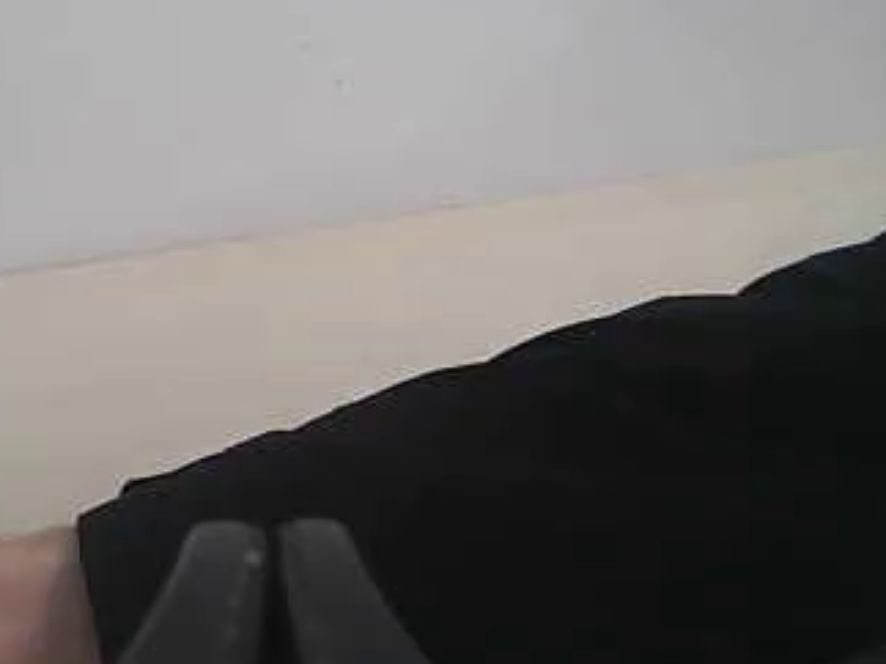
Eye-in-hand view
Would a 30 cm advance of the TCP along its approach vector fall short of the sleeve located at 706,495?
No
The gripper must shift which way to line up with the sleeve located at 706,495, left or right?
right
